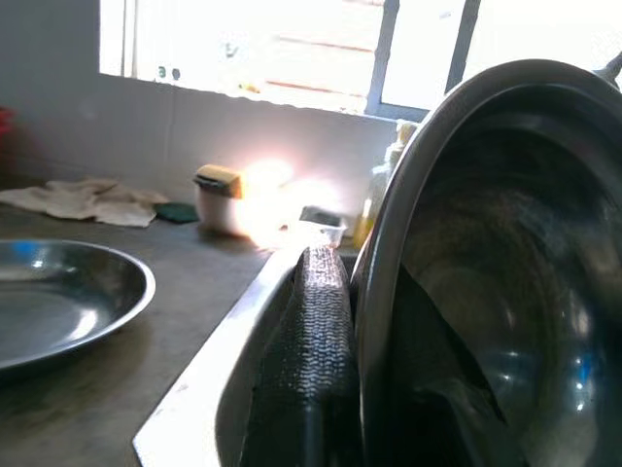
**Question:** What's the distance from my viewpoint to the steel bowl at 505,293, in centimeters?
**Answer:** 14.8 cm

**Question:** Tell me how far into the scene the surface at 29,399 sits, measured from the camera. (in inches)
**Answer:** 8.1 in

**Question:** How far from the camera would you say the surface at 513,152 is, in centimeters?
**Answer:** 12.9 cm

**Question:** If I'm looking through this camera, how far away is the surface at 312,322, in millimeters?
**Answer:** 65 mm

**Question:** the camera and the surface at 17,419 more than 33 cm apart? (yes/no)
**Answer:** No

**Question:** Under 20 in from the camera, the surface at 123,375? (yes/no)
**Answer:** Yes

